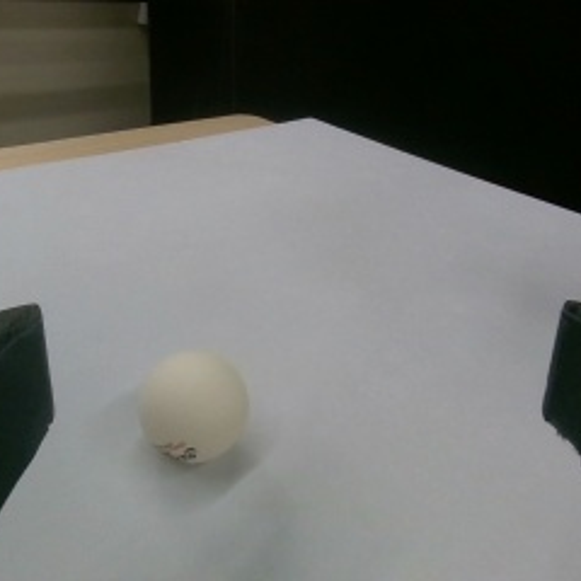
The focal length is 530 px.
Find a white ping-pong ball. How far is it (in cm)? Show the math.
Position in the image: (192, 405)
Edges: (139, 406), (248, 406)
Span in the image = 248 - 139 = 109 px
Actual span: about 3.8 cm
Distance = focal length * actual span / span in the image = 530 * 3.8 / 109 = 18.5 cm
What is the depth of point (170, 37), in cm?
136.3
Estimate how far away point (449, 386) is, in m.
0.25
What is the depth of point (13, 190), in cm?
36.7
